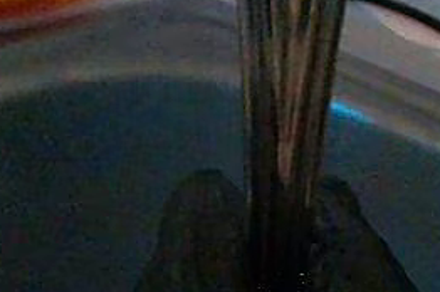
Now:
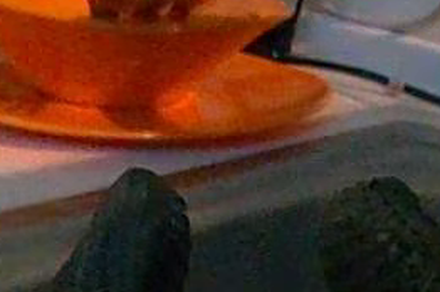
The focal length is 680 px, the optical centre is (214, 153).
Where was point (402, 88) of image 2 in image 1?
out of view
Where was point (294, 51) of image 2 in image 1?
out of view
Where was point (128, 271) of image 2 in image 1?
on the gripper
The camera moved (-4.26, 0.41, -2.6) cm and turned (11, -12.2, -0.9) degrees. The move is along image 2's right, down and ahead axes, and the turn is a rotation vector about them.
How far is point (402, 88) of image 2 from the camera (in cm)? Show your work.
Match in image 1: out of view, so can't triangulate
Depth by eye ~ 42.9 cm
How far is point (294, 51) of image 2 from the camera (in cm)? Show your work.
Match in image 1: out of view, so can't triangulate
Depth by eye ~ 49.4 cm
